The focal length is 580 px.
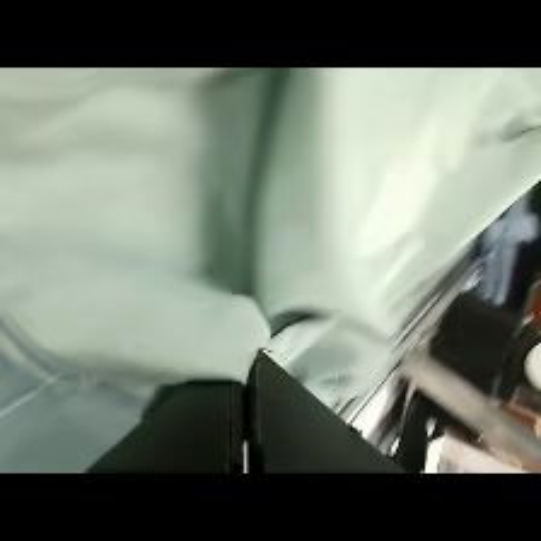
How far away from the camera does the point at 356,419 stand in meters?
0.49

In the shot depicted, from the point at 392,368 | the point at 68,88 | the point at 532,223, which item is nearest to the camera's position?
the point at 68,88

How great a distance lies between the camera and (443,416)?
1.839 feet

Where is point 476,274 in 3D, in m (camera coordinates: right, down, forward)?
(0.255, -0.006, 0.656)

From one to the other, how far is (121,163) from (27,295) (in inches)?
1.96

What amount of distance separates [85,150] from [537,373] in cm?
47.7

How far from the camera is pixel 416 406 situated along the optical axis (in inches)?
22.75

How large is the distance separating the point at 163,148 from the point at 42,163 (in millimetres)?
45

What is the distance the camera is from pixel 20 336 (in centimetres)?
17.6

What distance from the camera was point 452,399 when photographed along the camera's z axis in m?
0.53

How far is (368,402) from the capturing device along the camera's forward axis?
1.645 ft

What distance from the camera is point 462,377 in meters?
0.54

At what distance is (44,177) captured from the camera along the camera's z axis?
6.43 inches

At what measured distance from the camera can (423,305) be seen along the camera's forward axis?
544 mm

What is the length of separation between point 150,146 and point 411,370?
420mm

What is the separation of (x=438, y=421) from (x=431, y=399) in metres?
0.03

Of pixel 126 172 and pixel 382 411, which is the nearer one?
pixel 126 172

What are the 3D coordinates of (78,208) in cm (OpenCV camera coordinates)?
(-5.3, -2.2, 17.6)

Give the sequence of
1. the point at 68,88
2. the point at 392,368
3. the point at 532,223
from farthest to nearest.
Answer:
the point at 532,223, the point at 392,368, the point at 68,88

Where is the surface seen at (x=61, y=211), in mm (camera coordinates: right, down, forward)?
(-56, -20, 172)

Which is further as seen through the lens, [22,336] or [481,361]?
[481,361]

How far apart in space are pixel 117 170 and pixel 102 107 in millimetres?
20

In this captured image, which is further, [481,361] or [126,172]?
[481,361]
